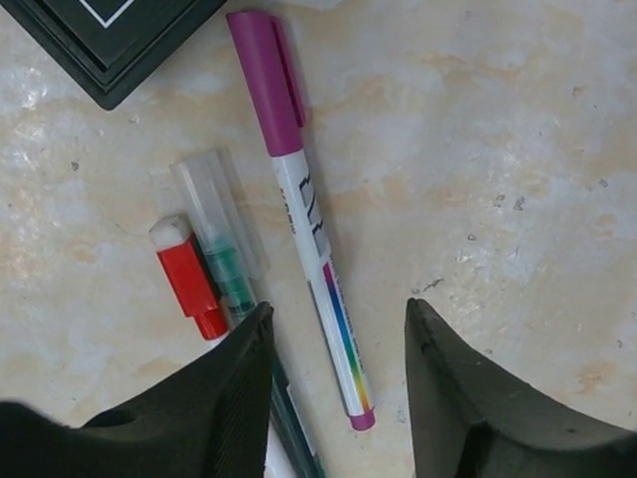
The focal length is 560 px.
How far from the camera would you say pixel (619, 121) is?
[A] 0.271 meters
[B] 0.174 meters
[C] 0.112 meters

[B] 0.174 meters

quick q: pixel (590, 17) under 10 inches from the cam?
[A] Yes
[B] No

[A] Yes

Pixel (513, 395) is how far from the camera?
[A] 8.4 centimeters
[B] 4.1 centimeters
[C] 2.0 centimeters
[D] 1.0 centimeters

[A] 8.4 centimeters

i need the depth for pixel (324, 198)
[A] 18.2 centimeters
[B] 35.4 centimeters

[A] 18.2 centimeters

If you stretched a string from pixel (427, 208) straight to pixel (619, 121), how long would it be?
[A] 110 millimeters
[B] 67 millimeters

[B] 67 millimeters

